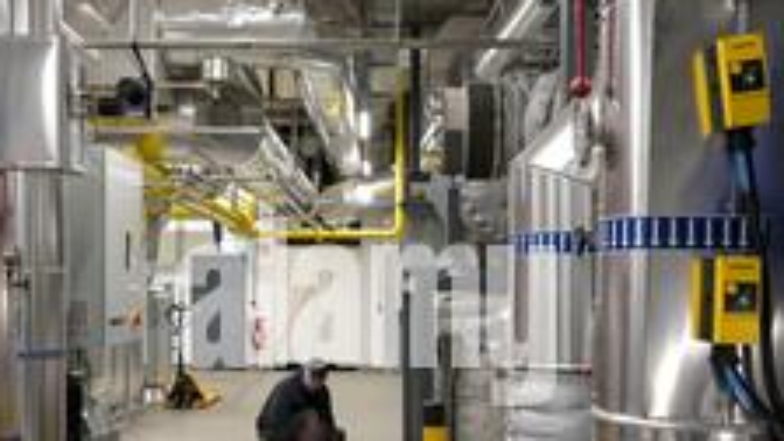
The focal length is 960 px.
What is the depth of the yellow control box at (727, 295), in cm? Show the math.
Endpoints: (728, 253), (729, 346)
Physical size: about 16.8 cm
Size in pixels = sqrt((729 - 728)^2 + (346 - 253)^2) = 93 px
Distance = focal length * physical size / size in pixels = 960 * 16.8 / 93 = 173.4 cm
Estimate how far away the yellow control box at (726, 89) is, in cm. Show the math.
Endpoints: (729, 33), (729, 133)
Physical size: about 17.9 cm
Size in pixels = 133 - 33 = 100 px
Distance = focal length * physical size / size in pixels = 960 * 17.9 / 100 = 171.8 cm
